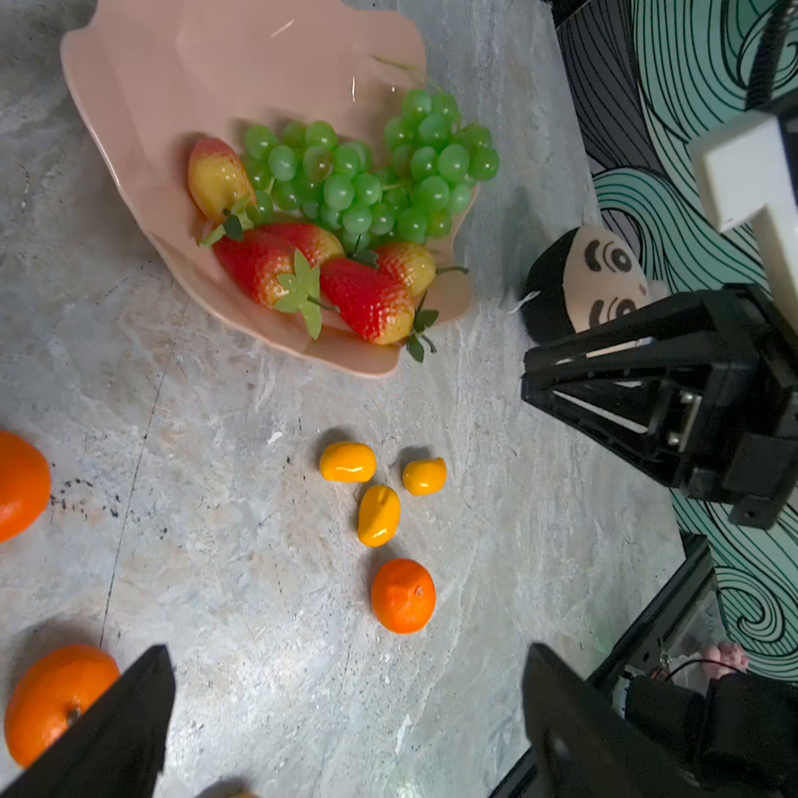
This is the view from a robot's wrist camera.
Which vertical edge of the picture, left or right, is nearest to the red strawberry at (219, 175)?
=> left
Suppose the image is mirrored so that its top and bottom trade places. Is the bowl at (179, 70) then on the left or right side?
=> left
